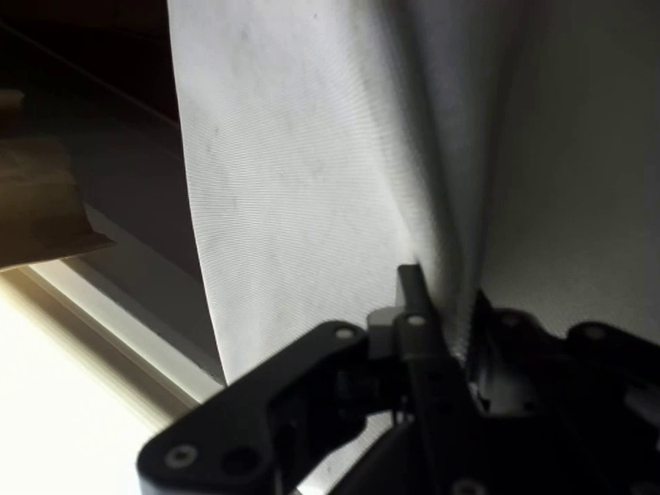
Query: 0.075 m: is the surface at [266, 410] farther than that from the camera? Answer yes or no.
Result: Yes
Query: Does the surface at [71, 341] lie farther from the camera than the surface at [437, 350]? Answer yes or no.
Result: Yes
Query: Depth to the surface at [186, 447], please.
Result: 0.086 m
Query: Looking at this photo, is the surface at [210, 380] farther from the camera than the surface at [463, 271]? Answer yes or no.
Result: Yes
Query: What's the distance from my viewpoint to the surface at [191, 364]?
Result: 0.610 m
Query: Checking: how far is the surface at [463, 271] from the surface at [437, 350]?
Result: 0.041 m
